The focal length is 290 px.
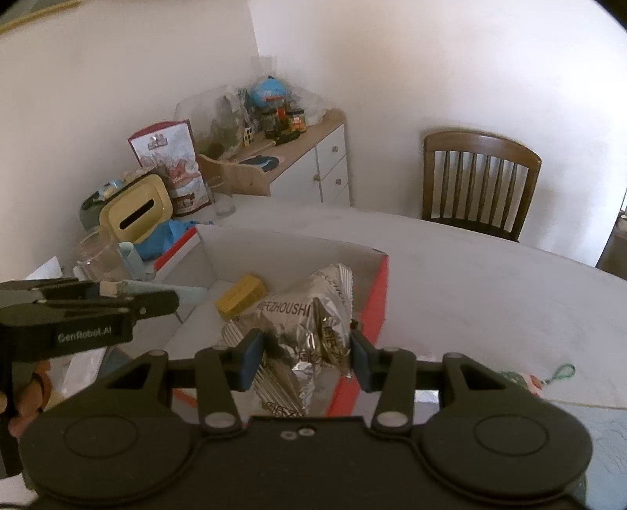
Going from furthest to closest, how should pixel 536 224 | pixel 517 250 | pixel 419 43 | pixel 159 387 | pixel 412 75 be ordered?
pixel 536 224 > pixel 412 75 > pixel 419 43 > pixel 517 250 > pixel 159 387

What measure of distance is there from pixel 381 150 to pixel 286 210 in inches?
27.13

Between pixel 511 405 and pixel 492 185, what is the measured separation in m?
1.114

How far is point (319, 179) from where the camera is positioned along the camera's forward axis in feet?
3.070

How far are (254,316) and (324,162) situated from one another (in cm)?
89.3

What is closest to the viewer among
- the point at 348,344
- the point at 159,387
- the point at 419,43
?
the point at 159,387

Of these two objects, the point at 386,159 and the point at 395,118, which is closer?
the point at 395,118

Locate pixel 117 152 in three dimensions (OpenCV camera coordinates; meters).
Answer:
(-0.500, -0.303, 0.604)

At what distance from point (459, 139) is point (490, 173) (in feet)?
0.609

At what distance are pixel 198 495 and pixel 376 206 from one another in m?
1.310

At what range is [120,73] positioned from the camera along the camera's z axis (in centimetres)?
51.8

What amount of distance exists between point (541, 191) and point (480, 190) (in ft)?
0.947

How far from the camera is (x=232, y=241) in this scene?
0.392 m

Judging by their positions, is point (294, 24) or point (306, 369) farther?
point (294, 24)

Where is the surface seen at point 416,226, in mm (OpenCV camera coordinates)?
(197, -76, 503)

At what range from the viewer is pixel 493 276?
0.388 m

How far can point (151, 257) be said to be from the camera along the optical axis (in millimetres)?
526

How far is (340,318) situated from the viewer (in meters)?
0.129

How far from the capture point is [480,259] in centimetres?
41.9

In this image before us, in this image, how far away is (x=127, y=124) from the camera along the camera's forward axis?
1.974ft

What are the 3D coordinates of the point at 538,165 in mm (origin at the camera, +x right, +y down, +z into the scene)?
(777, -346, 712)

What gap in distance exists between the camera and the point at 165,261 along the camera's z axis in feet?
1.168

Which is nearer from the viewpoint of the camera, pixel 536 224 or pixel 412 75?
pixel 412 75
